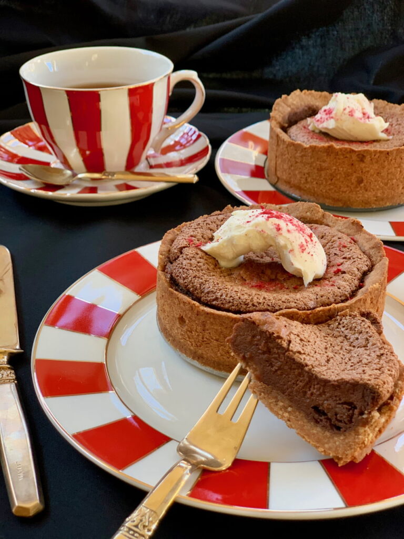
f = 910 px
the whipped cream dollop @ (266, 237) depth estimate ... 17 inches
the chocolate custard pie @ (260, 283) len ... 4 inches
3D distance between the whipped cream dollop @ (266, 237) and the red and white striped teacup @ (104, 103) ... 7 inches
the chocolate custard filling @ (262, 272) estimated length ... 4 inches
